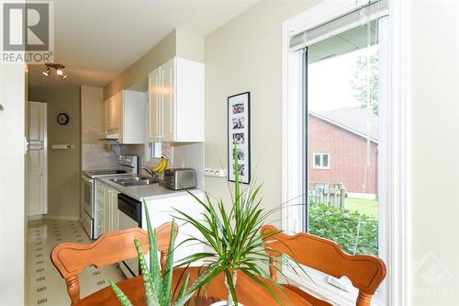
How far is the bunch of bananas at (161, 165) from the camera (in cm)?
297.1
